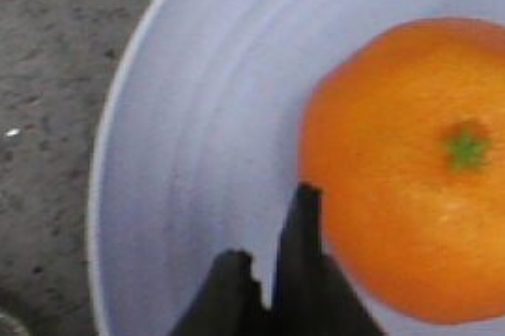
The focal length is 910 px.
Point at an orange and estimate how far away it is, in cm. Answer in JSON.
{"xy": [459, 139], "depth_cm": 19.5}
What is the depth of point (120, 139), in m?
0.230
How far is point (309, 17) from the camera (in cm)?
25.9
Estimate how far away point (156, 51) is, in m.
0.237
